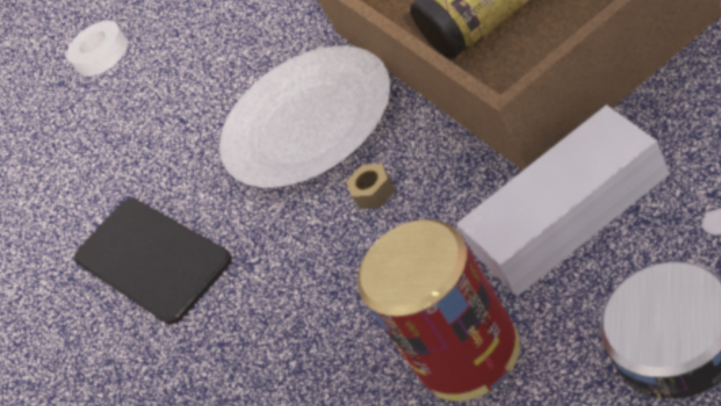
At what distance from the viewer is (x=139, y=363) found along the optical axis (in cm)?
98.4

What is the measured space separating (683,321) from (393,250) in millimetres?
184

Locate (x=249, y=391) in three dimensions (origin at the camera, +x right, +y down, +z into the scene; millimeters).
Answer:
(-82, 139, 915)

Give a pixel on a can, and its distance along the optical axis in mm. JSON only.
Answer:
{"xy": [672, 330], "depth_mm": 753}

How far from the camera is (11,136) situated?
1277mm

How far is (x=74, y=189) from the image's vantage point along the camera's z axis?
117.1 centimetres

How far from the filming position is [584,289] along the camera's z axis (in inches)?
33.27

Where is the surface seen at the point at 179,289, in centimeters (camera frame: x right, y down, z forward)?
(-14.6, 7.0, 100.6)

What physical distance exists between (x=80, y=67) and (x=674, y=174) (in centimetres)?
66.2

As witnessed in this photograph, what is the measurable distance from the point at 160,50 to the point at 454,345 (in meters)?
0.600

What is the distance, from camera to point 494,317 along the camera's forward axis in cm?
79.7

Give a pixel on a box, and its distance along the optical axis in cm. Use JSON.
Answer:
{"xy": [564, 198], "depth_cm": 85.3}

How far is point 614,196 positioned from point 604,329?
0.400 feet

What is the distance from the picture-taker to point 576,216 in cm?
85.2

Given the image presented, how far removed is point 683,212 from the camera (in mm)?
851

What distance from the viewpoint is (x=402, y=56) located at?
1.005 meters
